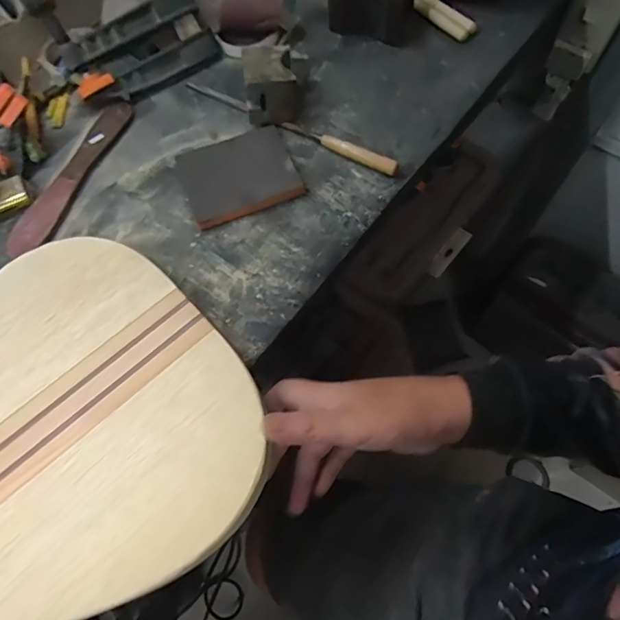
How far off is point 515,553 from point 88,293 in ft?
1.531

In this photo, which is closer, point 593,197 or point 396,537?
point 396,537

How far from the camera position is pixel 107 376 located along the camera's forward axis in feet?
1.238

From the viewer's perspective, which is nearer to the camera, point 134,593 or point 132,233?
point 134,593

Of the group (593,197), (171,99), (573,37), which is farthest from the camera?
(593,197)

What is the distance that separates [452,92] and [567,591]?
0.512 m

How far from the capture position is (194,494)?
33.5cm

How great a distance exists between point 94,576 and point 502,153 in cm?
94.1

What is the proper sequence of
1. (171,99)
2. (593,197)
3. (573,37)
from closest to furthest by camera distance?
(171,99) < (573,37) < (593,197)

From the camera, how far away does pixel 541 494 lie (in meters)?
0.498

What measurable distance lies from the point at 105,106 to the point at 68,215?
0.159 meters

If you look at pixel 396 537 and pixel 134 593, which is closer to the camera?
pixel 134 593

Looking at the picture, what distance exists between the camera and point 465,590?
443 mm

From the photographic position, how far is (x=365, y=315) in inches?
32.71

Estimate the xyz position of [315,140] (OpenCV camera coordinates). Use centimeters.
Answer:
(0.6, -19.1, 50.6)

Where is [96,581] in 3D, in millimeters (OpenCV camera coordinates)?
(-150, 191, 314)

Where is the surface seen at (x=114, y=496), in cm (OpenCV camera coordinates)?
(-14.8, 14.1, 33.9)

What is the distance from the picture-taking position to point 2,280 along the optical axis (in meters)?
0.417

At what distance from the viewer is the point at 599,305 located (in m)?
0.949

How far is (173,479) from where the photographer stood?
0.340 meters

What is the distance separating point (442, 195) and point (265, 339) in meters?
0.717

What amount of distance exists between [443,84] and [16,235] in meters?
0.514

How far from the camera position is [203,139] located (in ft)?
1.713
